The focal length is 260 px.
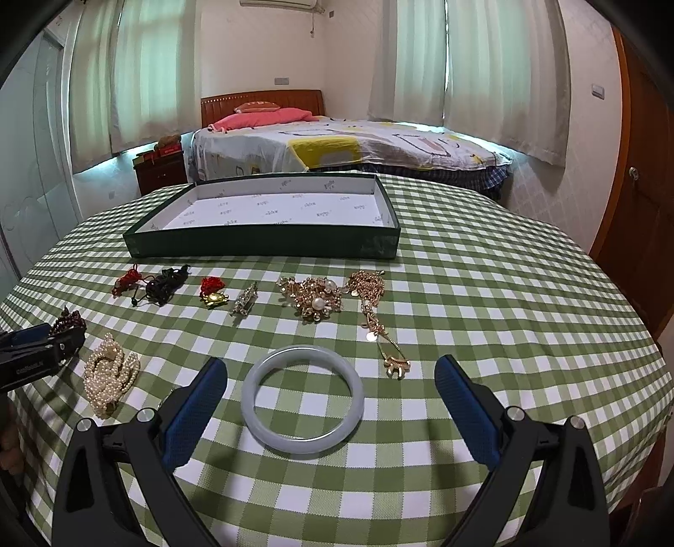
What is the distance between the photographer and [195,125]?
176.7 cm

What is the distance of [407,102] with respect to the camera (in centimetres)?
149.5

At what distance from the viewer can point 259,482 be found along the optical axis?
9.5cm

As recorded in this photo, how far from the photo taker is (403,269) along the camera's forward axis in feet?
0.777

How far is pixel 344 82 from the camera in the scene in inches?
79.18

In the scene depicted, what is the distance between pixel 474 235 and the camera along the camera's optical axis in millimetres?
299

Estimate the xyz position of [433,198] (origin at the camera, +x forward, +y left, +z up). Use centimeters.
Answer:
(40.0, -18.1, 15.6)

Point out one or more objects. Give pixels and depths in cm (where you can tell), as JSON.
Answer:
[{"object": "pale jade bangle", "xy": [302, 399]}, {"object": "green checked tablecloth", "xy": [485, 295], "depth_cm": 20.6}]

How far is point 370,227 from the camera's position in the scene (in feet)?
0.743

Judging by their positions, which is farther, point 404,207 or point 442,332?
point 404,207

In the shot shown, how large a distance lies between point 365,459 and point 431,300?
139 millimetres

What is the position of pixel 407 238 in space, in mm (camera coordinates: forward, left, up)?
(287, -91, 59)

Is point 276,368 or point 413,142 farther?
point 413,142

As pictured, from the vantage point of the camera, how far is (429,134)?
1.191 meters

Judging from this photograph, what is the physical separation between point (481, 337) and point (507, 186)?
65.03 inches

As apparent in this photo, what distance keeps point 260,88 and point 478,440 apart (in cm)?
297.3

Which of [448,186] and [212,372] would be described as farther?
[448,186]

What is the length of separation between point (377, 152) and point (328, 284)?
658 mm
